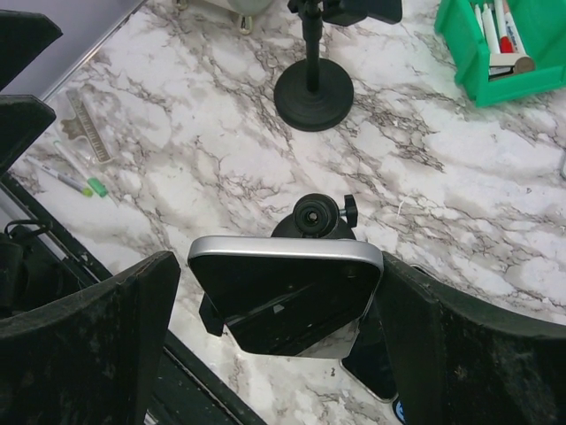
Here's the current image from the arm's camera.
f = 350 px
> To reach the stand @ 313,93, which is stationary, would the phone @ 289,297 move closer to the camera or farther from the camera?
farther
> keeping the gripper still, which horizontal direction in the frame should the stand @ 313,93 go to line up with it?
left
> Direction in the image for moving the phone to the stand @ 313,93? Answer up or down.
up
